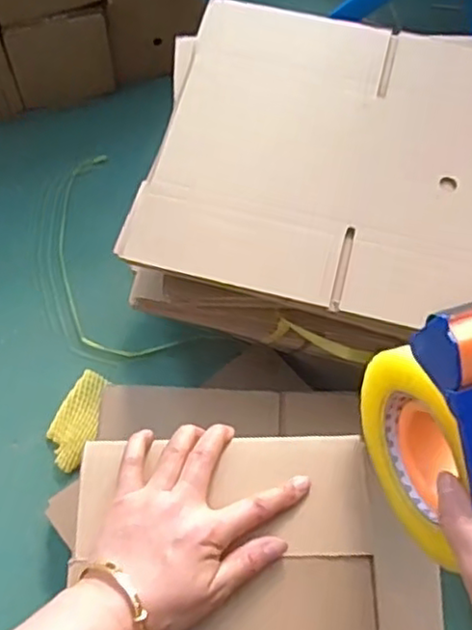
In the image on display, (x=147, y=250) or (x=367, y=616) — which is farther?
(x=147, y=250)

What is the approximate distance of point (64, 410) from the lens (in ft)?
2.833

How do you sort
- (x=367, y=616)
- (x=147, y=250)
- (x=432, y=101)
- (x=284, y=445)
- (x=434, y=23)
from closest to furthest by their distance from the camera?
(x=367, y=616), (x=284, y=445), (x=147, y=250), (x=432, y=101), (x=434, y=23)

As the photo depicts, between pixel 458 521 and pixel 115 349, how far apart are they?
25.16 inches

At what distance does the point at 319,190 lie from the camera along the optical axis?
0.616 m

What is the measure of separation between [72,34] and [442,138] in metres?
0.612

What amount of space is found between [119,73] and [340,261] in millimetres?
663

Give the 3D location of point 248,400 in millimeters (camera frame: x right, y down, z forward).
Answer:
(12, 91, 709)

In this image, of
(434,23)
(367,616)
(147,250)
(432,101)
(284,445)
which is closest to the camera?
(367,616)

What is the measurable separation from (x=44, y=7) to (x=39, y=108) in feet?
0.614

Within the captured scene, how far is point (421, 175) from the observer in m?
0.625

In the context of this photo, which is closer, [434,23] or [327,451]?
[327,451]

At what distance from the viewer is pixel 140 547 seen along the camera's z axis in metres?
0.396

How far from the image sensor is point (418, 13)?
1183 mm

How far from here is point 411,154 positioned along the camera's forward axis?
0.633 m

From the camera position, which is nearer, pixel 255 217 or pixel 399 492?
pixel 399 492

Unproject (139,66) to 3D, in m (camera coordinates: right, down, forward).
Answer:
(-0.158, -0.403, 1.077)

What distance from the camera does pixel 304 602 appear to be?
416 mm

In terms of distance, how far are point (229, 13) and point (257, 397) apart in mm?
391

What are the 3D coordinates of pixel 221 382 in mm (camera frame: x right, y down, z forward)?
(-20, 87, 869)

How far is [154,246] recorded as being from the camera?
59.2 centimetres

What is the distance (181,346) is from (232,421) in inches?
7.98

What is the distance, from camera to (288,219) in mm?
609
